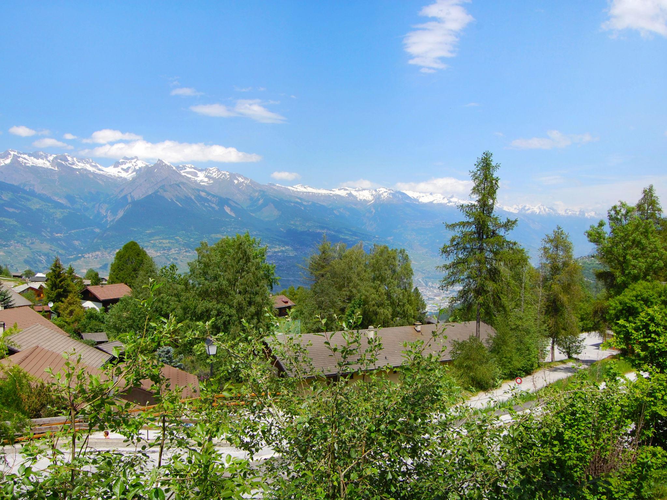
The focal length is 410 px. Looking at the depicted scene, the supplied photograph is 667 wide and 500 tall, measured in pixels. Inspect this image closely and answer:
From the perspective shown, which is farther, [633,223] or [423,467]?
[633,223]

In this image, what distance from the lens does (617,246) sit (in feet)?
98.3

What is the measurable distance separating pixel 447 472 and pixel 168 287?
40014mm

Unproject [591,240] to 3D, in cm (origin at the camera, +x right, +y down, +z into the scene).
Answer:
(2019, -78, 3177)

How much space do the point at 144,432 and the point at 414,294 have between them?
117 ft

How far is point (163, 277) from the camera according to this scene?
146 feet

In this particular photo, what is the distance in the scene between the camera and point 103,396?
3.74 metres

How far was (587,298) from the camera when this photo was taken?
141 ft

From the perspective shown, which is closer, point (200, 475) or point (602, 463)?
point (200, 475)

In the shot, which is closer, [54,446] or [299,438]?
[54,446]

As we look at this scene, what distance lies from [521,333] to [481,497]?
2605 cm

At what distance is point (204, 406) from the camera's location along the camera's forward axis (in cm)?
474

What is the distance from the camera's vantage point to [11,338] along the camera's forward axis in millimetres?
20875

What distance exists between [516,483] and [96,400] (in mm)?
4876

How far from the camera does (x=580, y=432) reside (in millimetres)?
9125

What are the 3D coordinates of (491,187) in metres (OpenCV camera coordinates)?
(9.05, -3.56, 23.27)

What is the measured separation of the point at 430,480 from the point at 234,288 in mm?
28237

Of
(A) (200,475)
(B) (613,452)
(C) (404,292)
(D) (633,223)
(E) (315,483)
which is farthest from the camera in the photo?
(C) (404,292)

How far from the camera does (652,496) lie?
9664mm

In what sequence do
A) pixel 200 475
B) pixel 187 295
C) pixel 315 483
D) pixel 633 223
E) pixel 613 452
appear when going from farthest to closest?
pixel 187 295 → pixel 633 223 → pixel 613 452 → pixel 315 483 → pixel 200 475

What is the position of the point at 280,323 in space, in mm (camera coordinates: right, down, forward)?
(-683, 944, 5234)

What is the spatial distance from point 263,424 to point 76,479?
197 centimetres

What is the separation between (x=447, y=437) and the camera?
17.0 ft
